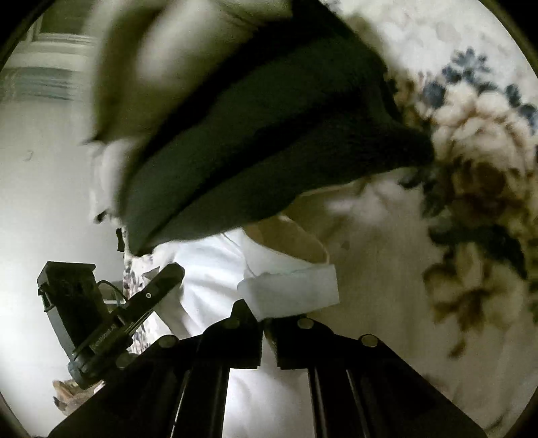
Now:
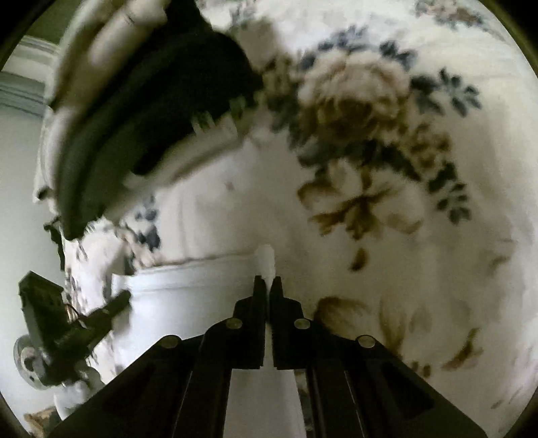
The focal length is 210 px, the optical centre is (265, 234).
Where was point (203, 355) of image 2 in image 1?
on the gripper
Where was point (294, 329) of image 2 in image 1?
on the gripper
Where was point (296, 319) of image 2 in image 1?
on the gripper
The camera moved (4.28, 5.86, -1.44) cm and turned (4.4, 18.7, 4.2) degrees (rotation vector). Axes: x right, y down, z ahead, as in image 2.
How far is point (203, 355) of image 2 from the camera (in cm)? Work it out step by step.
In image 1: it moves with the camera, so can't triangulate
Estimated depth: about 6.5 cm
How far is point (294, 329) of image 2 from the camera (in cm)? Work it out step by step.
In image 1: it moves with the camera, so can't triangulate
Estimated depth: about 8.3 cm
